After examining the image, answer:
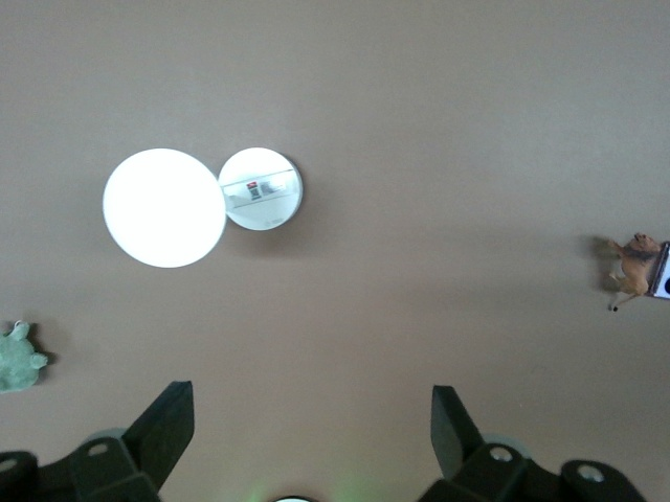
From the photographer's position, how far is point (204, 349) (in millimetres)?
661

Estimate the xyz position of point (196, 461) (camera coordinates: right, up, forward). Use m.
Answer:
(-0.247, -0.359, 0.699)

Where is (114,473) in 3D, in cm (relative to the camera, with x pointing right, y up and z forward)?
(-5.4, -5.2, 9.7)

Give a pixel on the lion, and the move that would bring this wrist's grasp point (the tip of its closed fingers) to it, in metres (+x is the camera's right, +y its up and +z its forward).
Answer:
[632, 267], offset (0.421, 0.046, 0.396)

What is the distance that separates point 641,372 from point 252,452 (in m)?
0.649

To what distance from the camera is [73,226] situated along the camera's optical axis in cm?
63.2

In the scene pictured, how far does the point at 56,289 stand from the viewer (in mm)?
651

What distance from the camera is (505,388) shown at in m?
0.653

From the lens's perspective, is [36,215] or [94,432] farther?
[94,432]

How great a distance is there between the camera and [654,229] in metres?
0.602

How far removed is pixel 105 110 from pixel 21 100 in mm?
126

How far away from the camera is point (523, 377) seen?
64.8 cm

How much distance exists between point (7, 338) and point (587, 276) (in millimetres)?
916

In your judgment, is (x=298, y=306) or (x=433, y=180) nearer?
(x=433, y=180)

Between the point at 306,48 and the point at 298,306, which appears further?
the point at 298,306

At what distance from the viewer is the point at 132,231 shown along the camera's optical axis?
39.7cm

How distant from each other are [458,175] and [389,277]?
0.602ft

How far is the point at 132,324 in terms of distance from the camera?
658 millimetres
